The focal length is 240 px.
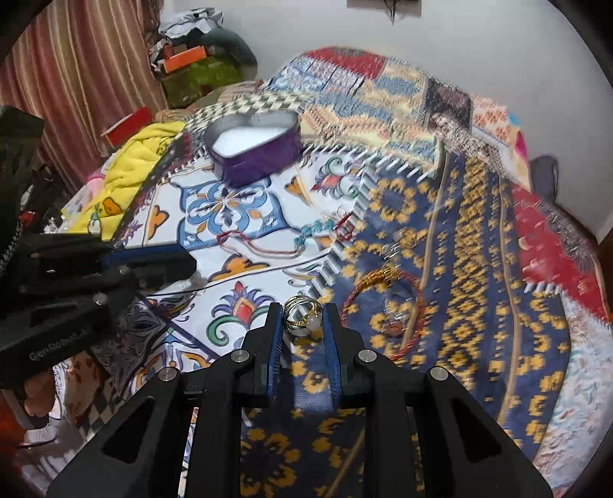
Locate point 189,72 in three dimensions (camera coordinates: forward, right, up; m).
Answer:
(1.051, -0.696, 1.151)

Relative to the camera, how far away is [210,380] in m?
0.07

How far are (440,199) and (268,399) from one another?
0.668ft

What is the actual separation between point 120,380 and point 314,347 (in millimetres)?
129

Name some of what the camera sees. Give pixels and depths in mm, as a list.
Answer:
- pale stone (313,323): 131 mm

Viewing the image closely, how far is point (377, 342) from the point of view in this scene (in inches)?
5.17

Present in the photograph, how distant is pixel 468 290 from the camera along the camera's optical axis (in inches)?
4.97

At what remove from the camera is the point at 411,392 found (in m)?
0.06

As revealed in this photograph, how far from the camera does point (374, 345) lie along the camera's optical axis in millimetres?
130

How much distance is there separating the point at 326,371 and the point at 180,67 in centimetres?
172.5

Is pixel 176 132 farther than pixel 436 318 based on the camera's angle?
Yes

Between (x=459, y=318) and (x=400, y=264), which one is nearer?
(x=459, y=318)

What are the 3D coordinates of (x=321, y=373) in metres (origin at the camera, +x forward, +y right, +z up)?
(0.121, 0.013, -0.067)

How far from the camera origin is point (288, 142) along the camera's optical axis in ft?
0.67

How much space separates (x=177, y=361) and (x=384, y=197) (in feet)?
0.65

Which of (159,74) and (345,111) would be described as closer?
(345,111)

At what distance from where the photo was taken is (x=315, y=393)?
0.375ft

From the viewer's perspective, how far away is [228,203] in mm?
189
